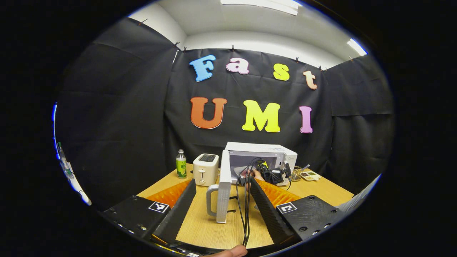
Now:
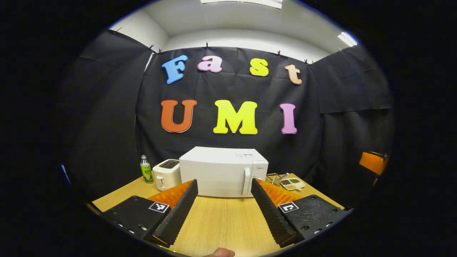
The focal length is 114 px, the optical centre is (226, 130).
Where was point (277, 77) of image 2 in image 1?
[297, 82]
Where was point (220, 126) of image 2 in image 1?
[248, 124]
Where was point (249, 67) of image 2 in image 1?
[273, 72]
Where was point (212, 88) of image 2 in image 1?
[241, 89]
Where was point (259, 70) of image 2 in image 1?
[281, 75]
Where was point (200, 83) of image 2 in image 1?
[229, 83]
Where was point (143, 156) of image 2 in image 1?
[181, 150]
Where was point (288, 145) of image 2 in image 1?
[305, 143]
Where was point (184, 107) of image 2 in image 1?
[214, 105]
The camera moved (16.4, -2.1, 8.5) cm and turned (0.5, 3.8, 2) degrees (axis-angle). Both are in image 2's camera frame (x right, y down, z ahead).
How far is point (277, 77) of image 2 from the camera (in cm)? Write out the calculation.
Match in image 1: (297, 82)
Lens distortion: too large to triangulate
Depth ≈ 83.5 cm
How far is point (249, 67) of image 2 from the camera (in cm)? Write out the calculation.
Match in image 1: (273, 72)
Lens distortion: too large to triangulate
Depth ≈ 86.1 cm
